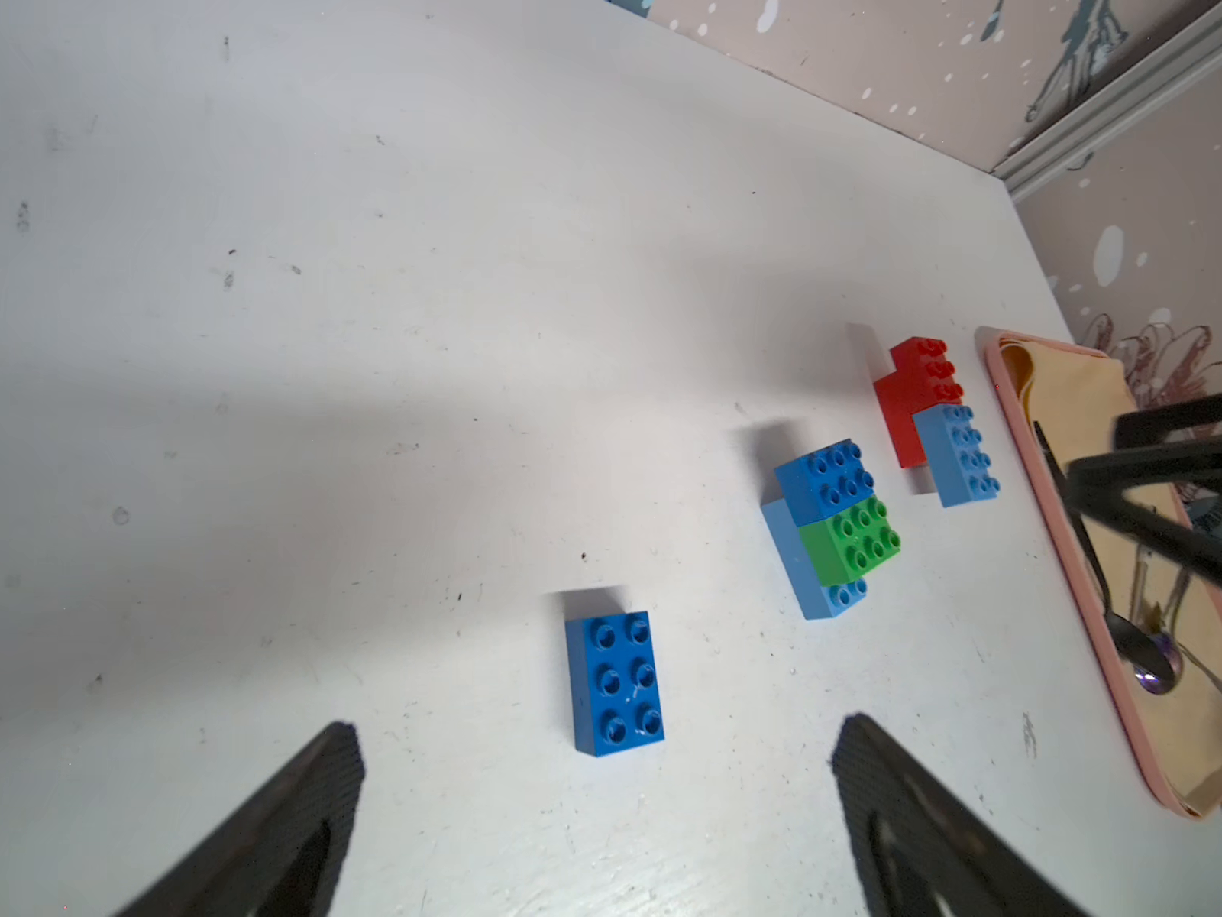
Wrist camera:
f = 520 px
[INFO] the blue brick at (608, 644) measured width (cm): 3.5
[INFO] the green brick at (852, 542) real width (cm): 3.2
[INFO] depth at the blue brick at (608, 644) (cm): 21.0
[INFO] lens-to-green brick at (852, 542) distance (cm): 26.8
